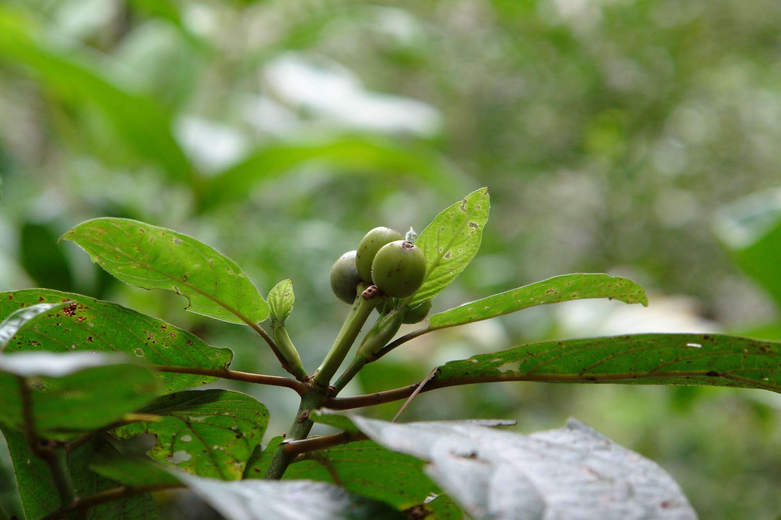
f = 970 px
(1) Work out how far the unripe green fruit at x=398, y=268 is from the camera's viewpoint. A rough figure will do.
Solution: Seen from the camera, the unripe green fruit at x=398, y=268 lies at a depth of 18 centimeters.
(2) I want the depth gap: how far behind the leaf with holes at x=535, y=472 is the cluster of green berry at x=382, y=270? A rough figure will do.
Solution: The cluster of green berry at x=382, y=270 is farther from the camera than the leaf with holes at x=535, y=472 by 3 centimeters.
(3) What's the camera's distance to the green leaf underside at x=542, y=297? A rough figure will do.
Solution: The estimated depth of the green leaf underside at x=542, y=297 from the camera is 19 centimeters.
